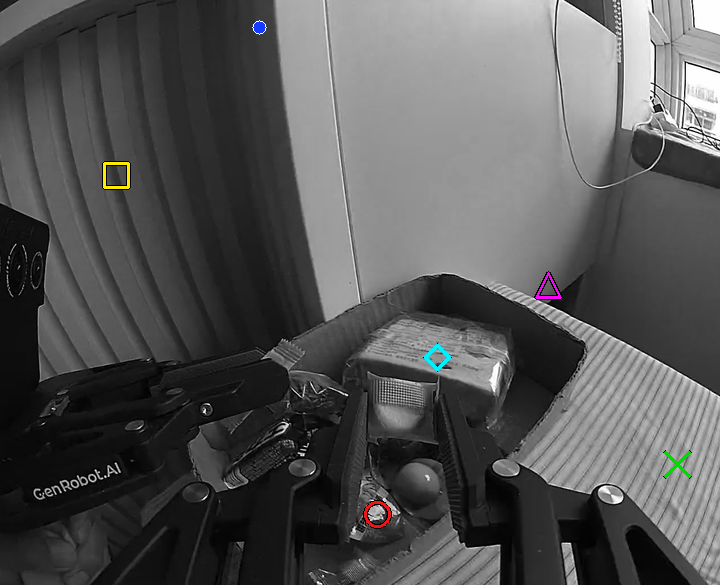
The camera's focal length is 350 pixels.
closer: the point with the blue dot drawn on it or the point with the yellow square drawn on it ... The point with the blue dot drawn on it
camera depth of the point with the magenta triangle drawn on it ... 530 millimetres
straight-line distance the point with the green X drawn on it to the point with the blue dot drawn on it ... 430 millimetres
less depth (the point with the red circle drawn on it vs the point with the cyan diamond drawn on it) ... The point with the red circle drawn on it
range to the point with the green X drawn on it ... 157 millimetres
